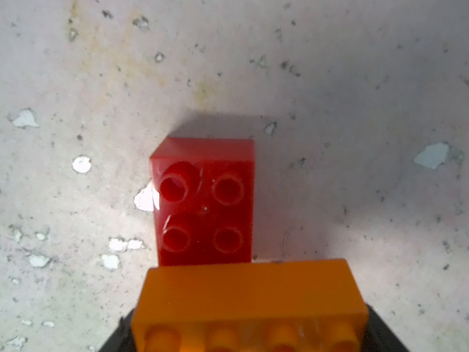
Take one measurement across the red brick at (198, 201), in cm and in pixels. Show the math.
Real size: about 2.8 cm
Edge pixels: (159, 201), (253, 201)
Apparent size = 253 - 159 = 94 px
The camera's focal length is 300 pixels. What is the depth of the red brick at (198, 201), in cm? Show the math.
Depth = focal length * real size / apparent size = 300 * 2.8 / 94 = 8.9 cm
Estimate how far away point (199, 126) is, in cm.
10.7
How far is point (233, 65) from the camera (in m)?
0.10
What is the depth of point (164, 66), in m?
0.10
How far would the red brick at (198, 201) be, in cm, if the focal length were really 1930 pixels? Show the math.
Depth = focal length * real size / apparent size = 1930 * 2.8 / 94 = 57.5 cm
